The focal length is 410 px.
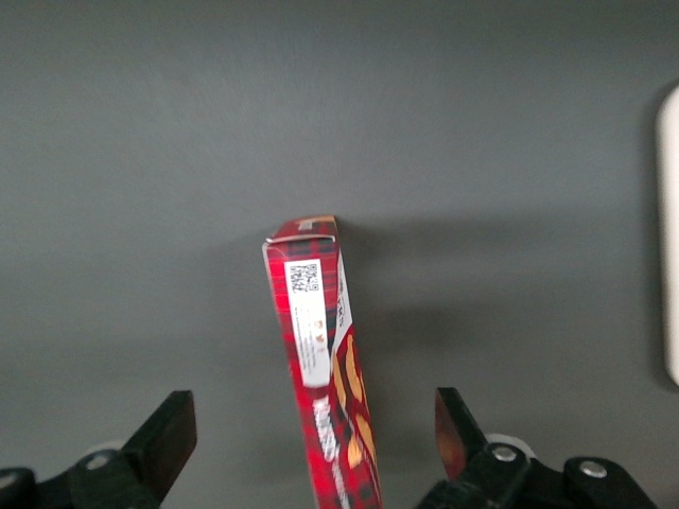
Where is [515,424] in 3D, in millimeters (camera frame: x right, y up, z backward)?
(155, -148, -368)

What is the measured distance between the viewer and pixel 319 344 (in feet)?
0.740

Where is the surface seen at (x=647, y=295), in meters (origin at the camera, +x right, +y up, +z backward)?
(0.257, -0.030, -0.344)

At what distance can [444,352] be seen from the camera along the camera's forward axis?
0.354 m

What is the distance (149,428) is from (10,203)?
0.306 meters

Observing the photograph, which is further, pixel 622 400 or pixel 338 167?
pixel 622 400

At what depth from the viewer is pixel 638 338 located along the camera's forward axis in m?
0.352

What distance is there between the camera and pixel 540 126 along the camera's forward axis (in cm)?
31.5

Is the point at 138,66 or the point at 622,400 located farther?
the point at 622,400

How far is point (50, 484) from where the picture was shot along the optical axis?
0.103m

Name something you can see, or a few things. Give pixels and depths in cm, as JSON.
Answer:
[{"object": "box", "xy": [318, 329], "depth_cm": 22.3}]

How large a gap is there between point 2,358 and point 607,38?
0.550 metres

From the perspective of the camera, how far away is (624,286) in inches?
13.48

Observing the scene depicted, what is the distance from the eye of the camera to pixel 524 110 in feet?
1.027

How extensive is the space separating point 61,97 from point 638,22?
432 millimetres

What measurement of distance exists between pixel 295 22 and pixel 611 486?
320 millimetres

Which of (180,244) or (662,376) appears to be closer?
(180,244)

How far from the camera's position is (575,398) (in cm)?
36.3
